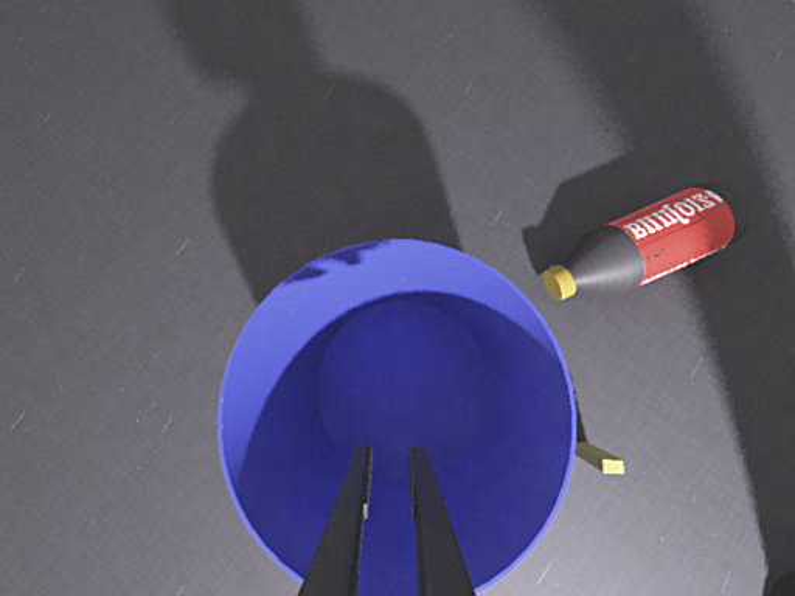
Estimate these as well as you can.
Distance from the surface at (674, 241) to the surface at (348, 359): 30.8 centimeters
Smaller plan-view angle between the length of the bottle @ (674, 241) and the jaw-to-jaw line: 25 degrees
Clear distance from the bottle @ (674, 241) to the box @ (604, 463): 13.1 centimeters
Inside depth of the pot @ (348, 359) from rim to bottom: 15.8 centimeters
